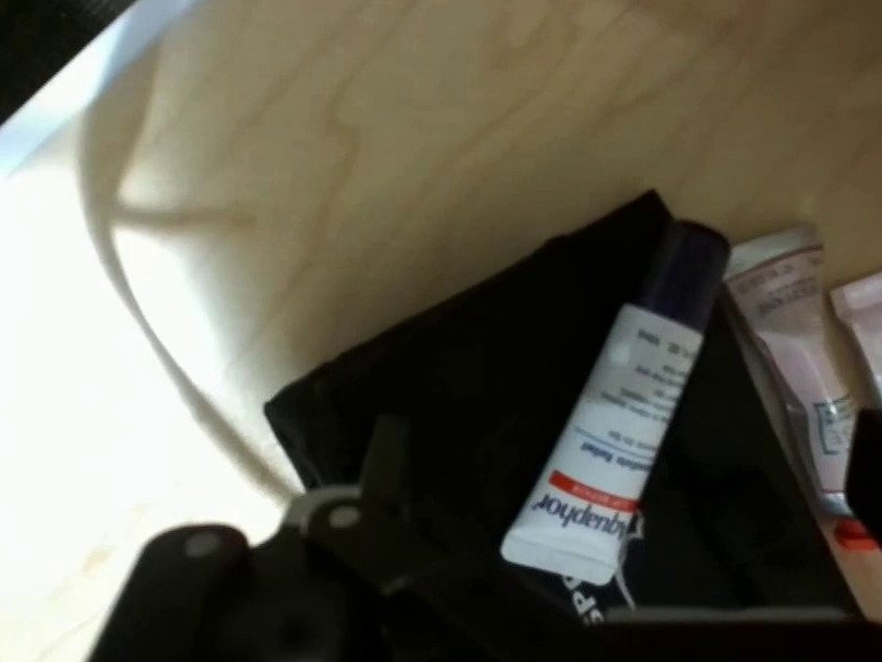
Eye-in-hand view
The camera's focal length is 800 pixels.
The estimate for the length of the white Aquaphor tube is 85 mm.
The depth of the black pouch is 181 mm.
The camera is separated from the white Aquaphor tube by 174 mm.
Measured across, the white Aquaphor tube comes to 20 mm.
